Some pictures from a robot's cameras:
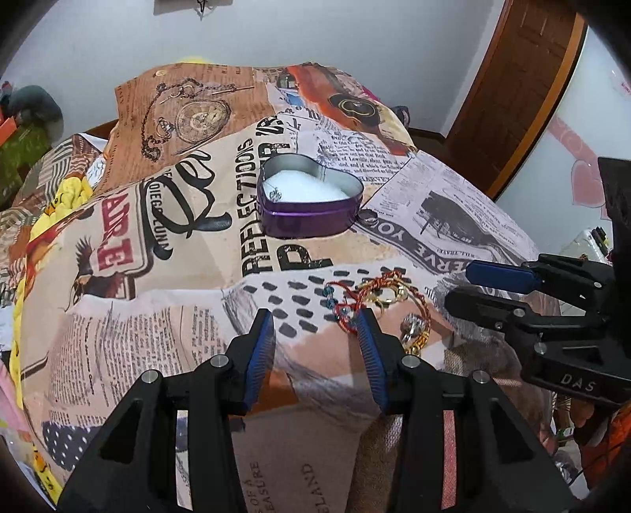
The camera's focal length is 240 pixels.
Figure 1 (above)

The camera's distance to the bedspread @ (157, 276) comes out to 174 mm.
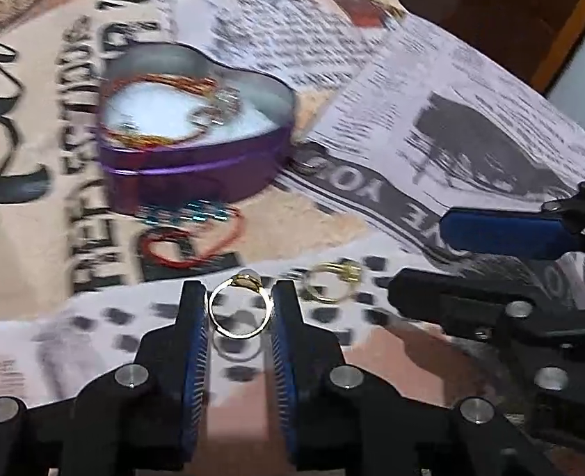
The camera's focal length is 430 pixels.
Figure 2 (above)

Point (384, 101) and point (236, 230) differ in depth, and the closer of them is point (236, 230).
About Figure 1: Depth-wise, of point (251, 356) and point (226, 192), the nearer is point (251, 356).
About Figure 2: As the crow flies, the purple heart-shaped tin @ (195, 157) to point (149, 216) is 33 mm.
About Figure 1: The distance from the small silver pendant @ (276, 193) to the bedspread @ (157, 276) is 127 mm.
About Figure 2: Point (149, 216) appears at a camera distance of 174 mm.
